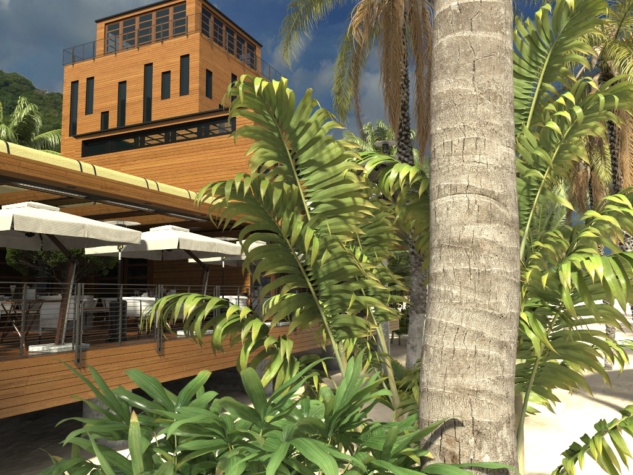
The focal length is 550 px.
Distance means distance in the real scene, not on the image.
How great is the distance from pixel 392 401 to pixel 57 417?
829 cm

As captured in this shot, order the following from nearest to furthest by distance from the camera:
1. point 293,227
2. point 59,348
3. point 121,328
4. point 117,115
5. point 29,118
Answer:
1. point 293,227
2. point 59,348
3. point 121,328
4. point 117,115
5. point 29,118

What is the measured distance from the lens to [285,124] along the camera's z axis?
366 cm

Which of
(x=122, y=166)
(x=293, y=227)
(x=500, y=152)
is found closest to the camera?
(x=500, y=152)

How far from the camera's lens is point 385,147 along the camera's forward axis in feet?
55.6

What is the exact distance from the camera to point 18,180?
10100 mm

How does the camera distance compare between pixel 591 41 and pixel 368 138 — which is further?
pixel 368 138

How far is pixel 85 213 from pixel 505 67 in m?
14.3

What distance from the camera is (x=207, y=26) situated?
3300 cm

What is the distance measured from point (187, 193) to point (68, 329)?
4.86m

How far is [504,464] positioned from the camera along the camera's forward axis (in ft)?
7.16

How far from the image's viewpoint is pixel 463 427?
2.23 meters

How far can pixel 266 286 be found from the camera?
12.8 feet

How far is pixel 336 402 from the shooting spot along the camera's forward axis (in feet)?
9.25

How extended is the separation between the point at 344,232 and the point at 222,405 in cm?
200

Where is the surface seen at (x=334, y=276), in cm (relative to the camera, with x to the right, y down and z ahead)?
(12, 34, 372)

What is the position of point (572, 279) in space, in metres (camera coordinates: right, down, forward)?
(1.43, 0.29, 3.07)

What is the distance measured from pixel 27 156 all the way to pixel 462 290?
10929 millimetres

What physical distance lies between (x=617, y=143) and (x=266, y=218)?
35.3ft

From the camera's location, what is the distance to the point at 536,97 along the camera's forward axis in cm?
427

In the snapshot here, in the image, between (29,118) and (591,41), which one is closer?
(591,41)

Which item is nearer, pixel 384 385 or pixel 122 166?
pixel 384 385

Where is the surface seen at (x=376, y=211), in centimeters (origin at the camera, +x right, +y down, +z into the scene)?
(68, -17, 615)
